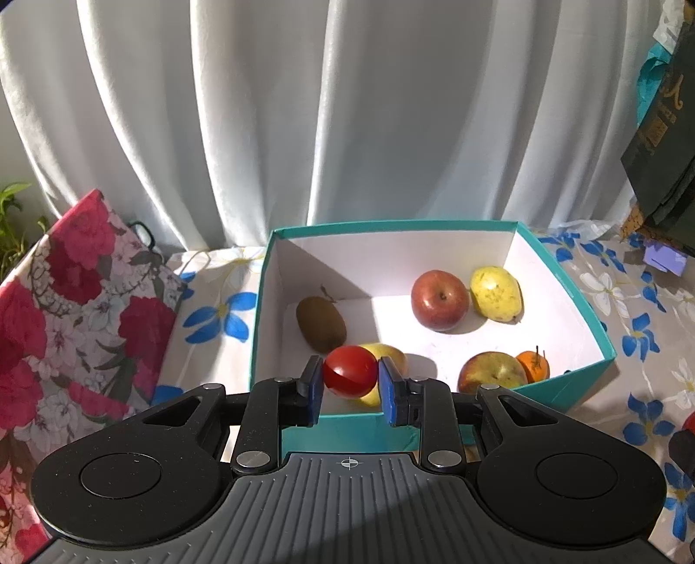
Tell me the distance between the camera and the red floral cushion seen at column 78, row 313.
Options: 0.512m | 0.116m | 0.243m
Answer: 0.243m
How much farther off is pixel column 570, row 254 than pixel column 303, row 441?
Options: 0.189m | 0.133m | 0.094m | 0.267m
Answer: 0.267m
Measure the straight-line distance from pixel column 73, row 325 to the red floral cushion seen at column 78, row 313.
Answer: 0.015m
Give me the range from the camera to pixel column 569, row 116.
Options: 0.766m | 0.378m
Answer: 0.378m
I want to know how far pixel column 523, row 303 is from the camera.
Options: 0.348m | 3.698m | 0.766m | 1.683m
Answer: 0.348m
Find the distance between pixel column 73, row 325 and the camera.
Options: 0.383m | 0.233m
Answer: 0.233m
